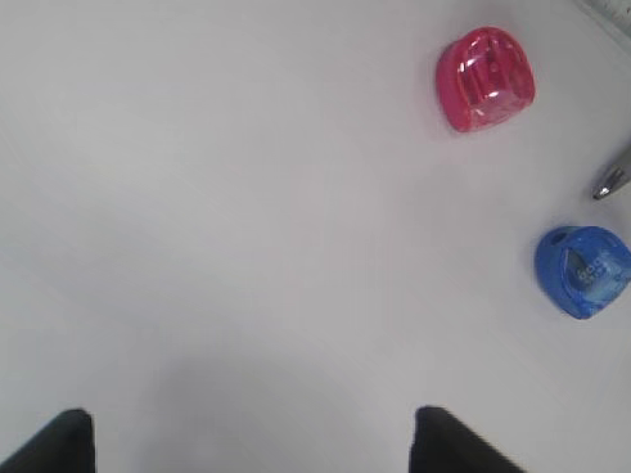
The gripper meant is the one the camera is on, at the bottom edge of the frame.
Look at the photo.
Give the up/down error between the gripper's forward axis and the pink sharpener @ x=486, y=84, measured in the wrist camera view. Answer in inches. Use signs: + is up.
2.2
In which lateral direction, left or right, does the pink sharpener @ x=486, y=84 sit relative to the gripper?
right
By how much should the gripper move forward to bring its tips level with the pink sharpener @ x=486, y=84 in inches?
7.4
